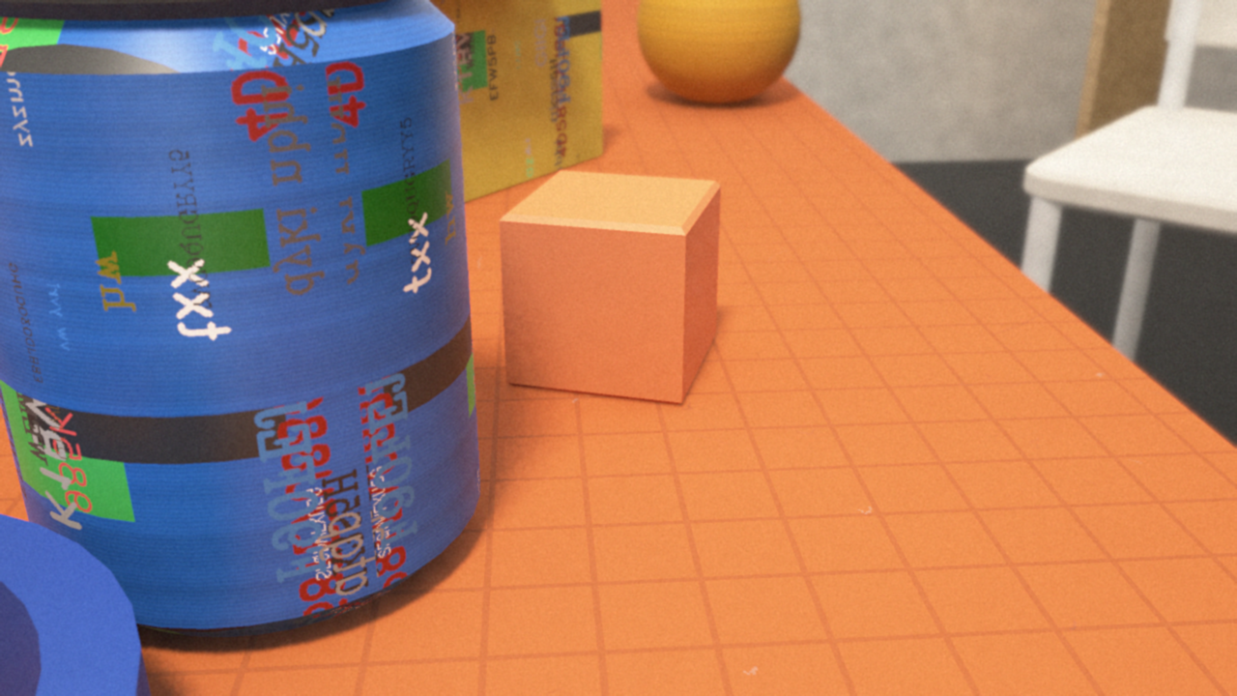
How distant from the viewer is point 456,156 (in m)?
0.156

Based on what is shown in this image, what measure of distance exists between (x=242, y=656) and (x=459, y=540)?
38mm

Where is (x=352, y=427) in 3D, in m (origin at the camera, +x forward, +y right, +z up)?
(0.146, -0.034, -0.010)

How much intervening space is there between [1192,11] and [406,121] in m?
1.388

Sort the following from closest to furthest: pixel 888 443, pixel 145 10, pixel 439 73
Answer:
pixel 145 10, pixel 439 73, pixel 888 443

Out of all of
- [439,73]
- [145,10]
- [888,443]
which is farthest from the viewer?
[888,443]

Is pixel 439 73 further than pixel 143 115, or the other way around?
pixel 439 73

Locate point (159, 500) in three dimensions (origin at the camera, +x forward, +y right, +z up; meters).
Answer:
(0.141, -0.058, -0.019)

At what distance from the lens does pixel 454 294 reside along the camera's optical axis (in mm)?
159

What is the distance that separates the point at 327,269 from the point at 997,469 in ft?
0.409

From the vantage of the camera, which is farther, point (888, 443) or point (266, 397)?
point (888, 443)

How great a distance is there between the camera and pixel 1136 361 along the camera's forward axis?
5.901 feet

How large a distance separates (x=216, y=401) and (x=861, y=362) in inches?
5.77

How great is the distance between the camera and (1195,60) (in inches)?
116.59

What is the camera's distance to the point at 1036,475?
7.81 inches

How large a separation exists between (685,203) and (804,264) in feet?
0.285

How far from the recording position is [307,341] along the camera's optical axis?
138 millimetres

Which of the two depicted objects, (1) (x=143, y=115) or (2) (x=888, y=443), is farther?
(2) (x=888, y=443)

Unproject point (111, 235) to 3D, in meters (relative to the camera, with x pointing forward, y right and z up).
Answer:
(0.128, -0.057, 0.013)

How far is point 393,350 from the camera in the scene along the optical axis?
5.79 inches

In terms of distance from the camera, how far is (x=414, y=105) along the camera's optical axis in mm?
141

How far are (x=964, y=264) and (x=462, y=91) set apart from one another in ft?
0.514

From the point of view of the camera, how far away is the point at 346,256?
0.138 m
